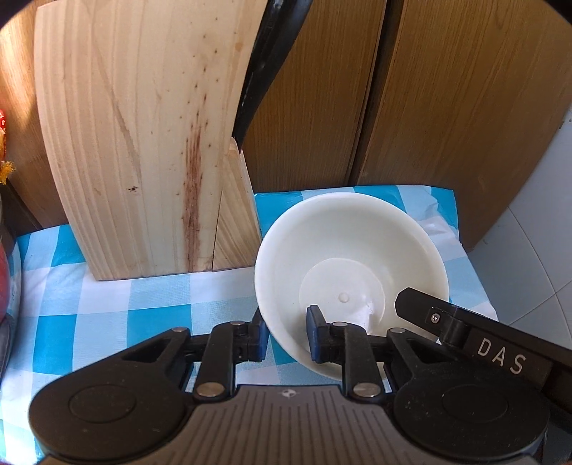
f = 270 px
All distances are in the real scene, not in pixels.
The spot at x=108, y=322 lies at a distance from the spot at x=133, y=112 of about 16.5 cm.
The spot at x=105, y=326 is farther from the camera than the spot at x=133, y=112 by 7.5 cm.
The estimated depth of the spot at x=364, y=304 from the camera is 16.5 cm.
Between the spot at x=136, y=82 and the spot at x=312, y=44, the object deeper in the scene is the spot at x=312, y=44.
